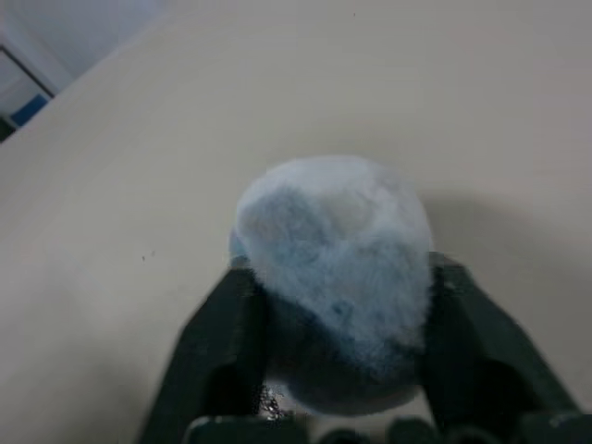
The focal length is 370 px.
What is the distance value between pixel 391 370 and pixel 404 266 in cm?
2.1

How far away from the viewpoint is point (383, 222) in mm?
71

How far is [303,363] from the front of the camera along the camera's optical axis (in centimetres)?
7.4

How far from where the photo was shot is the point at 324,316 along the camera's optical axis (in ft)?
0.227

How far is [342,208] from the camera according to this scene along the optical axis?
7.2 cm

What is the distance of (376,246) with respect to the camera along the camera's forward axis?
67mm

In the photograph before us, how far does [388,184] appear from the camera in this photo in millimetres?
79

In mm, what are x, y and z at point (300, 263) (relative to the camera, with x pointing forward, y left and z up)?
(69, -2, -8)

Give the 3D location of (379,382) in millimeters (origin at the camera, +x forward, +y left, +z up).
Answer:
(71, -17, -31)

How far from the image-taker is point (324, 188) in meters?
0.074

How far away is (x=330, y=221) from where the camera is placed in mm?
69

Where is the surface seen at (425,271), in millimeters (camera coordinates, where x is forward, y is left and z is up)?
(71, -26, -10)

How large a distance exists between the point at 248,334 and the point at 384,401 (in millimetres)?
31

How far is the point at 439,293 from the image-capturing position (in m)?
0.070

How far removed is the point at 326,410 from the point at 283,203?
0.044 metres

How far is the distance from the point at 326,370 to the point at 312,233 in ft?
0.092

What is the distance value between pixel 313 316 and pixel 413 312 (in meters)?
0.019
